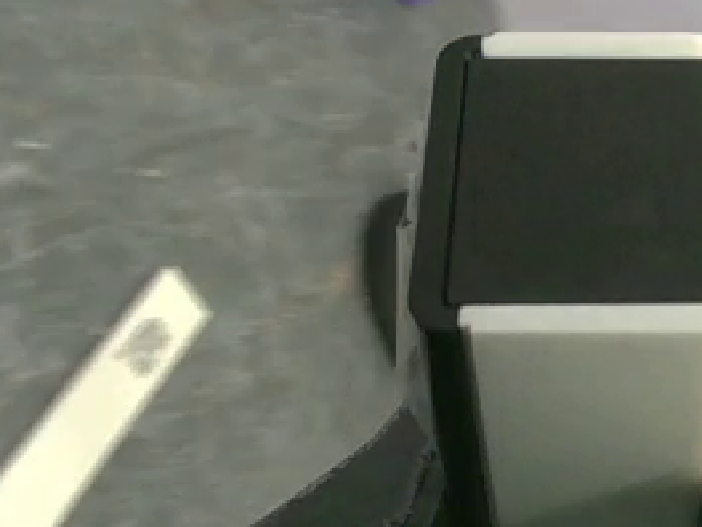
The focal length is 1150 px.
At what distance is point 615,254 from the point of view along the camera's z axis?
78mm

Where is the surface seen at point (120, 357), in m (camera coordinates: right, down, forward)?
(-0.086, 0.036, 0.474)

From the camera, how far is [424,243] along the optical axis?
0.081 meters

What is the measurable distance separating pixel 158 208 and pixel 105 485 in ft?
0.395

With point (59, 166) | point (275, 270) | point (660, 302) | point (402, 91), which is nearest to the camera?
point (660, 302)

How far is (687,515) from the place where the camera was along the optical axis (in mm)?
96

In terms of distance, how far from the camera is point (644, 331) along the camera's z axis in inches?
2.95

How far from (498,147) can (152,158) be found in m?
0.446

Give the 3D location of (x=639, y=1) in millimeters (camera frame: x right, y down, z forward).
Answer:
(218, -200, 845)

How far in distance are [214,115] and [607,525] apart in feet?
1.564

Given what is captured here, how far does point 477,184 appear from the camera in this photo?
0.082 metres

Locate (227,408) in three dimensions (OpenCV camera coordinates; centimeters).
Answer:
(-5.0, 6.2, 51.8)

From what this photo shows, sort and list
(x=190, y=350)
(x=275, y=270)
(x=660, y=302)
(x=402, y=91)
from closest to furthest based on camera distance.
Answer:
(x=660, y=302) < (x=190, y=350) < (x=275, y=270) < (x=402, y=91)

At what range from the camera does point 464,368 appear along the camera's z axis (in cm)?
8.2

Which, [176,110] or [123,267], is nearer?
[123,267]

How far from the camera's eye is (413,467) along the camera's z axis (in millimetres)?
103

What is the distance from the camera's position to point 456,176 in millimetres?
83

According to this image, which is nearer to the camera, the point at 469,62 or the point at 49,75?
the point at 469,62

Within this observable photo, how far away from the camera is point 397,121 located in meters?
0.702

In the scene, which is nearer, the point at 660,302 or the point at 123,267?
the point at 660,302

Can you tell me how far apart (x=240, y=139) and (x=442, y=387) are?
0.496m

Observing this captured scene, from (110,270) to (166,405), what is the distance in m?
0.059
